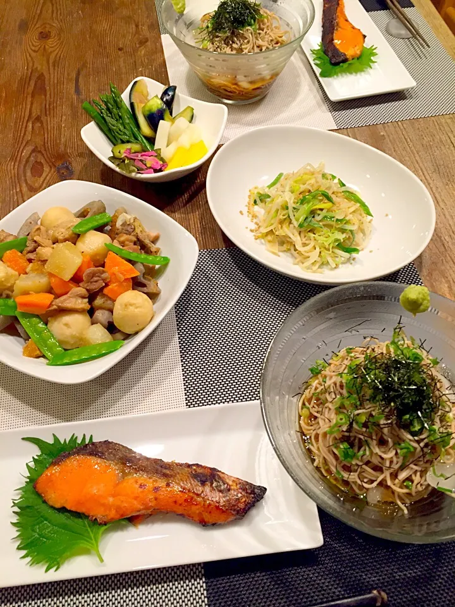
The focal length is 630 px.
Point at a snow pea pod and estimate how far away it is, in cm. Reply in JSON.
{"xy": [84, 353], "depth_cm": 48.8}
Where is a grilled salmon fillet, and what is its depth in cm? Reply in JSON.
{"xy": [141, 486], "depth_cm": 44.3}
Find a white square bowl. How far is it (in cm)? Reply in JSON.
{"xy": [201, 119], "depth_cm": 64.4}
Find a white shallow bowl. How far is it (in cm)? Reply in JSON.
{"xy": [343, 162], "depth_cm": 63.2}
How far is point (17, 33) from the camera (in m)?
0.808
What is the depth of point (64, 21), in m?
0.816
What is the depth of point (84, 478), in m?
0.445
